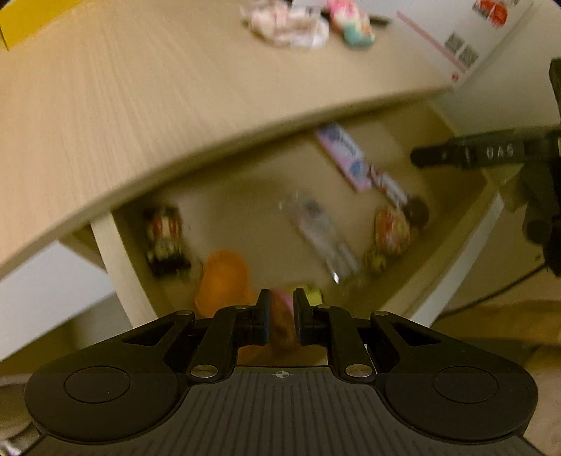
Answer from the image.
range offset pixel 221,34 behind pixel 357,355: 116 mm
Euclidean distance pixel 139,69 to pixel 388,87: 217 mm
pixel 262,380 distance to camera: 57 mm
